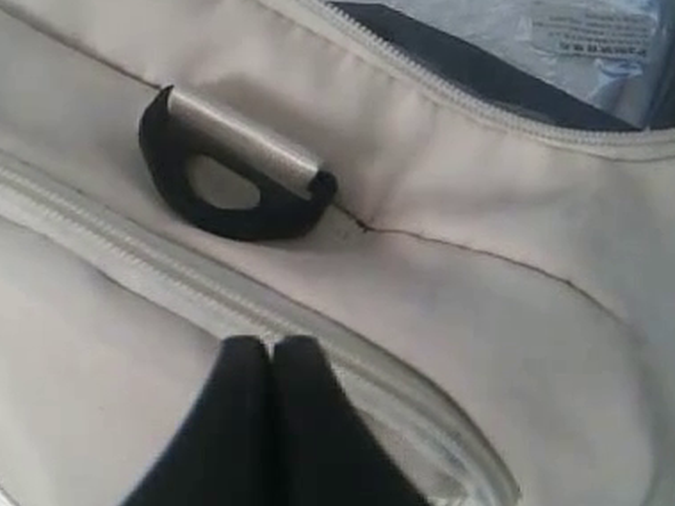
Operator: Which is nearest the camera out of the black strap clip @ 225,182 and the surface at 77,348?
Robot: The black strap clip @ 225,182.
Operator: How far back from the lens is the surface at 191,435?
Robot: 9.0 cm.
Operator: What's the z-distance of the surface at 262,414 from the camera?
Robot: 9.5 cm.
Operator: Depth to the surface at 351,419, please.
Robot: 9.5 cm.
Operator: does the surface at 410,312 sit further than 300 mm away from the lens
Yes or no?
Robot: No.
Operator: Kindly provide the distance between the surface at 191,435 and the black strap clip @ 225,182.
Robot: 11.6 cm.
